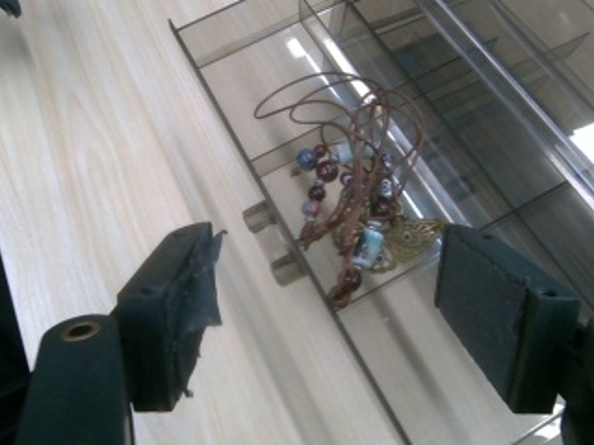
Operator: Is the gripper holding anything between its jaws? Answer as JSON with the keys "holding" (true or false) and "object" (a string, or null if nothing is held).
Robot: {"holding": false, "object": null}
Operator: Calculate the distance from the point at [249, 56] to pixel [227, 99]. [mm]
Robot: about 40 mm
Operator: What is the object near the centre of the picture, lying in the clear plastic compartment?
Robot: Beaded jewellery on brown cord
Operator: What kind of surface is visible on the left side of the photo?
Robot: It is a light surface with a wood-grain look.
